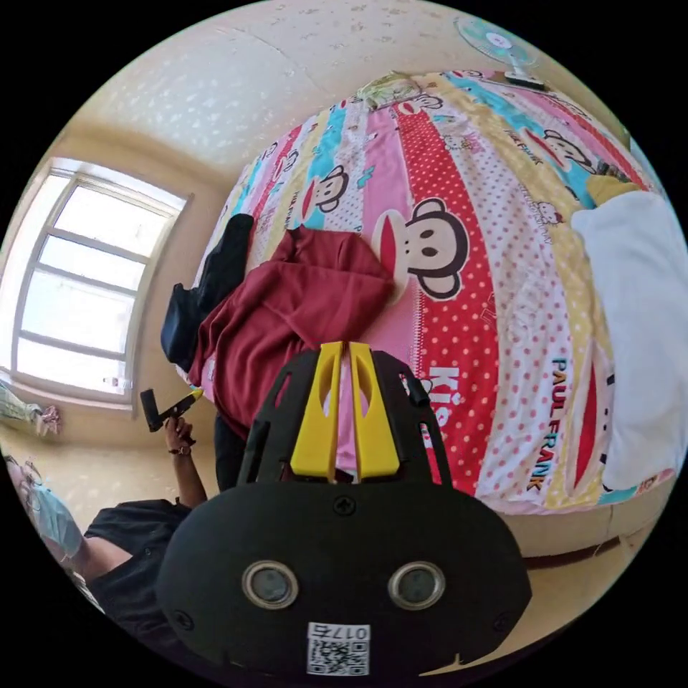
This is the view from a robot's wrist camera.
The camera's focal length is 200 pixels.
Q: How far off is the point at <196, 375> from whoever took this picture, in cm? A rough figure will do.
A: Roughly 65 cm from the viewpoint.
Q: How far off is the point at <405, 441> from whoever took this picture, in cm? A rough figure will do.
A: Roughly 7 cm from the viewpoint.
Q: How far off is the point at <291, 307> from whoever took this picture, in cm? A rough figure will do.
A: Roughly 40 cm from the viewpoint.
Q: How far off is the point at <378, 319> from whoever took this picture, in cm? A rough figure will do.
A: Roughly 30 cm from the viewpoint.
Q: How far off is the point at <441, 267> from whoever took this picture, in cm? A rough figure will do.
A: Roughly 26 cm from the viewpoint.
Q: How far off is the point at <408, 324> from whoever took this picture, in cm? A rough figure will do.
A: Roughly 27 cm from the viewpoint.
